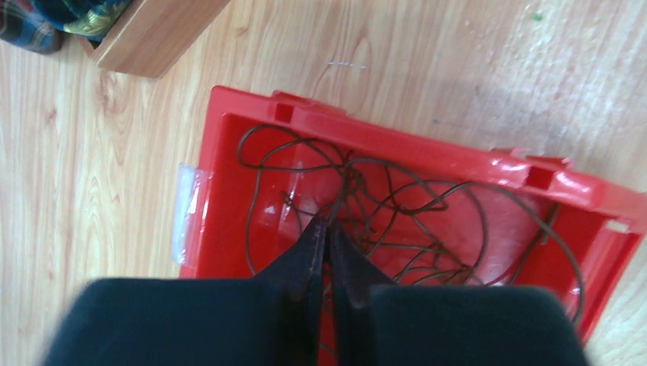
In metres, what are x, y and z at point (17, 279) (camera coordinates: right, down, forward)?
(-0.312, 0.093, 0.326)

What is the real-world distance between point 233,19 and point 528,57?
0.173 meters

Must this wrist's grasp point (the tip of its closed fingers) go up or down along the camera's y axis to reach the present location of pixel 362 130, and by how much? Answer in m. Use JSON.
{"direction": "up", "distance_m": 0.038}

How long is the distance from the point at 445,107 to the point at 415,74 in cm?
2.4

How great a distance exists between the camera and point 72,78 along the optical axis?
0.860 feet

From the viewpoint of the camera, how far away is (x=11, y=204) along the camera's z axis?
0.311 m

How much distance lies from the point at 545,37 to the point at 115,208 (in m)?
0.315

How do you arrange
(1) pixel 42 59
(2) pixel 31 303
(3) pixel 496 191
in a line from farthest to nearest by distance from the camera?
1. (2) pixel 31 303
2. (1) pixel 42 59
3. (3) pixel 496 191

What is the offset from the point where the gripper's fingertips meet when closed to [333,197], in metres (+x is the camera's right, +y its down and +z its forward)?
(0.003, -0.012, 0.052)

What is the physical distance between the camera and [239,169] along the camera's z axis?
0.151 m

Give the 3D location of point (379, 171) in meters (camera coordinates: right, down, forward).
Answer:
(0.028, -0.008, 0.186)

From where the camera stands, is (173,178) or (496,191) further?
(173,178)

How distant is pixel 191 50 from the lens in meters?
0.223

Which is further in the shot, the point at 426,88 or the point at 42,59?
the point at 42,59

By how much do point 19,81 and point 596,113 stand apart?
1.377ft

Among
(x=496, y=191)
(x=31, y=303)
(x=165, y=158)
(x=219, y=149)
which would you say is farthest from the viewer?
(x=31, y=303)

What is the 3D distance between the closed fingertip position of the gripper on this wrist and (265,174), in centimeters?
4.8

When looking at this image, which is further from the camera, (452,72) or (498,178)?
(452,72)

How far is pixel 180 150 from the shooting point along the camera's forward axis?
0.238 meters

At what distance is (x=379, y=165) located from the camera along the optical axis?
0.185 metres

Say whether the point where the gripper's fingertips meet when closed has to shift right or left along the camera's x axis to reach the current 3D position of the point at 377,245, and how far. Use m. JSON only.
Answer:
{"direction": "right", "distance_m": 0.029}

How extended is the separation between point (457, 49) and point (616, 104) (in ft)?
0.256

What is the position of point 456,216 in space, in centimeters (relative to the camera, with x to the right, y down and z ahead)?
(7.0, 1.6, 18.0)

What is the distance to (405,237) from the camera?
189 millimetres

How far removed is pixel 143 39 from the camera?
19.3cm

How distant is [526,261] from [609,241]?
47mm

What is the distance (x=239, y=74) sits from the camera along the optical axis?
214 millimetres
